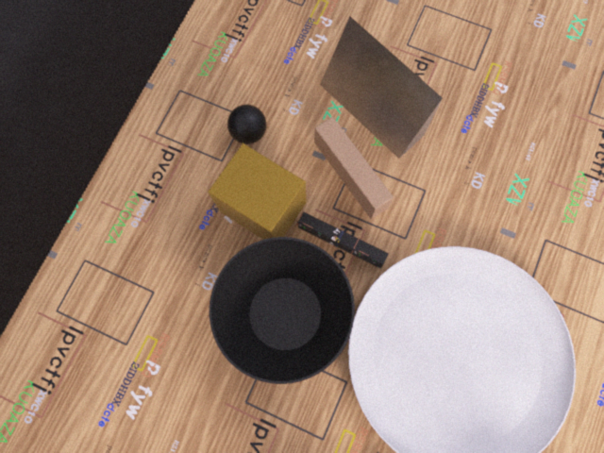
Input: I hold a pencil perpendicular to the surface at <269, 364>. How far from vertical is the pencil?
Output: ~65 degrees
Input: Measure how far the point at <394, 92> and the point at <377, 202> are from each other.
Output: ~11.6 cm
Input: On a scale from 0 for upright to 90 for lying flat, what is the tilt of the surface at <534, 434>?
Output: ~67 degrees
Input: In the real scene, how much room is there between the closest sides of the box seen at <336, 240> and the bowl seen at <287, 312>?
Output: ~3.5 cm
